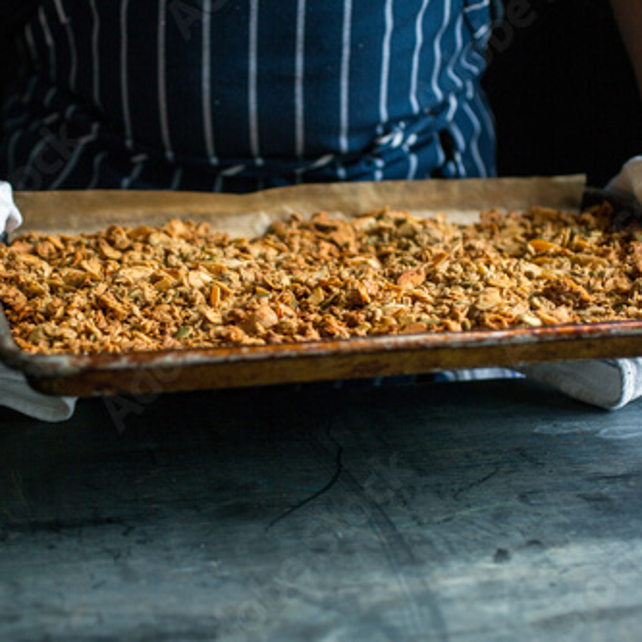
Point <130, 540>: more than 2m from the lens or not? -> no
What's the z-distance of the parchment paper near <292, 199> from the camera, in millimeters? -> 1033mm
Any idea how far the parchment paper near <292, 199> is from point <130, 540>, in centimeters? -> 35.0cm
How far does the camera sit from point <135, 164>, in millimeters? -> 1085mm
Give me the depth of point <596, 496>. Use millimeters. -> 811mm
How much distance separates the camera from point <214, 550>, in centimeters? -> 76.3cm
